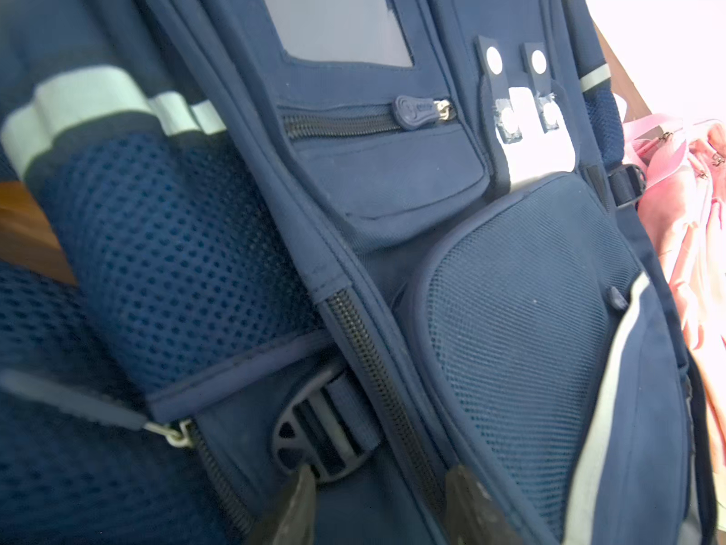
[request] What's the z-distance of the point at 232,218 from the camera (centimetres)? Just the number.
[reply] 8.2
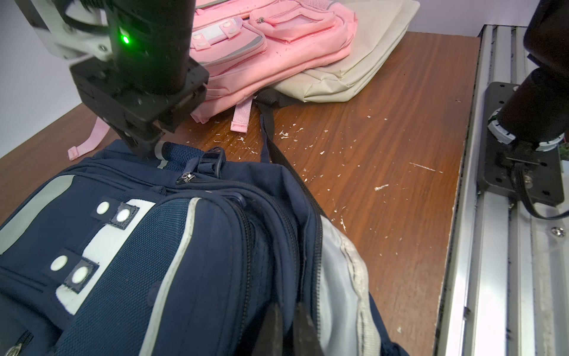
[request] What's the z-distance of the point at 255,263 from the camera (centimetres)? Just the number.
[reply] 11.1
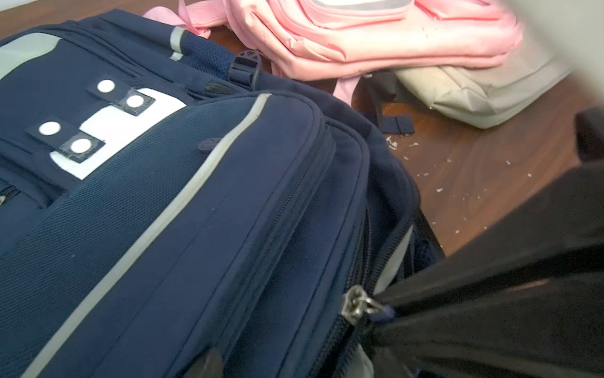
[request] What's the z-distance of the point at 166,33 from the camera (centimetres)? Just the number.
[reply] 25.5
